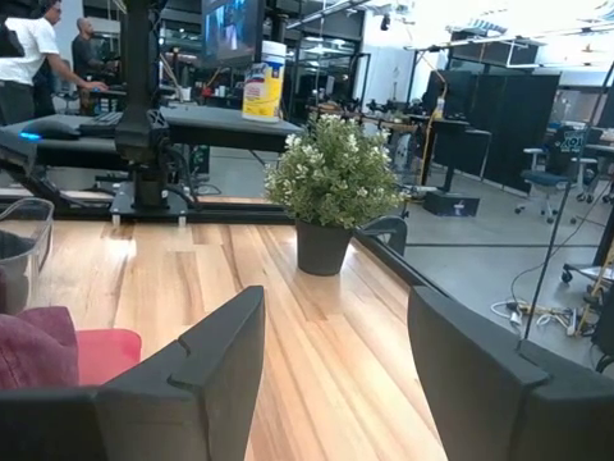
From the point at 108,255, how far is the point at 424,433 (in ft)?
1.511

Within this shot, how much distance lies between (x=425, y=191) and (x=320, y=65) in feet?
6.334

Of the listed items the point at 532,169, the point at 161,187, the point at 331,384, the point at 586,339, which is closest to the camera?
the point at 331,384

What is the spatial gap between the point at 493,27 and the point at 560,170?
5.894 feet

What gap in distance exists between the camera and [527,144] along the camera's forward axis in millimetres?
4534

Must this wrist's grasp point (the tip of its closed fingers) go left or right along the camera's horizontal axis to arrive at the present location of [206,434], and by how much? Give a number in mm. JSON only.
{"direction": "left", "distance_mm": 24}

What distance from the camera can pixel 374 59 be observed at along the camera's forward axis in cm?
492.9

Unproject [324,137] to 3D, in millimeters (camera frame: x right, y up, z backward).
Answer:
(22, 119, -534)

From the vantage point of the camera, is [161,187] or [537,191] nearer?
[161,187]

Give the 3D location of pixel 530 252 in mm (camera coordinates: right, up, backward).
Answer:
(1838, -184, -3412)

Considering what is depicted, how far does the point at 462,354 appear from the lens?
7.7 cm

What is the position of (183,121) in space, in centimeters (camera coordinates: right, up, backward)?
(-32.9, 29.2, -109.9)

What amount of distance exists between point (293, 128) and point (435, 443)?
1.041m

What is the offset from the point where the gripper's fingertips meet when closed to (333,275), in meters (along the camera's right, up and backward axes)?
(0.029, -0.048, -0.501)

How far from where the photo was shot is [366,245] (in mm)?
738

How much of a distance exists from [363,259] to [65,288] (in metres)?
0.431

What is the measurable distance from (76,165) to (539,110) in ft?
15.536

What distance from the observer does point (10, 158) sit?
0.386 metres

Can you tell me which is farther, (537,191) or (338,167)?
(537,191)

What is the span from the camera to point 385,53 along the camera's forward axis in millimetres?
4908

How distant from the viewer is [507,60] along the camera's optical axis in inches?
187.36

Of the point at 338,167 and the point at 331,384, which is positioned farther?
the point at 338,167

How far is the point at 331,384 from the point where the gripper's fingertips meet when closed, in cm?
29.4

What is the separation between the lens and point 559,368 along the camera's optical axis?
0.064 metres

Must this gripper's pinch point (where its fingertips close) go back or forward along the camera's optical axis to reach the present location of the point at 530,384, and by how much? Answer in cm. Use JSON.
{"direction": "back", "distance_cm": 5.0}

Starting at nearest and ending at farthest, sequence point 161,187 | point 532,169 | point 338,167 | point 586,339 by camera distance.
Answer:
point 338,167, point 161,187, point 586,339, point 532,169

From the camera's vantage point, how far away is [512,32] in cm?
466.9
